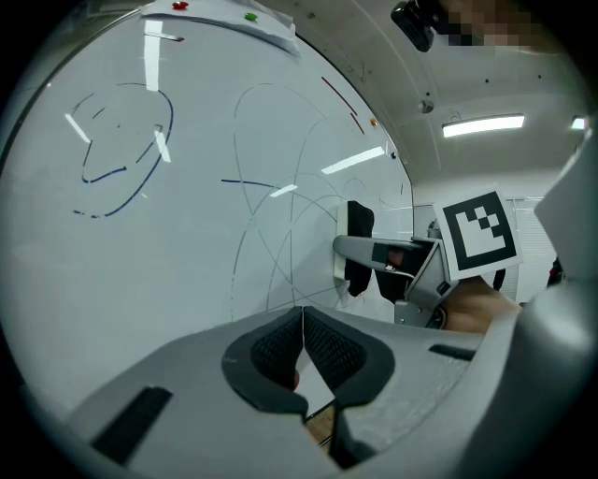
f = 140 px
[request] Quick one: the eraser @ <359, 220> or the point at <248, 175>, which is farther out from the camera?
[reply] The eraser @ <359, 220> sits farther back.
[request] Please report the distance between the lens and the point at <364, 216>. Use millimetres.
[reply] Maybe 194 mm.
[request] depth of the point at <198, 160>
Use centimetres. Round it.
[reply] The camera is 9 cm from the point at <198, 160>.
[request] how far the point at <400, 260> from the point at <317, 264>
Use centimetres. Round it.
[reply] The distance is about 10 cm.
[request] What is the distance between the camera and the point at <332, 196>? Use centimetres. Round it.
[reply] The point at <332, 196> sits about 20 cm away.
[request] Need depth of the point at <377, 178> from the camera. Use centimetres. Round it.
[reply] Roughly 33 cm.
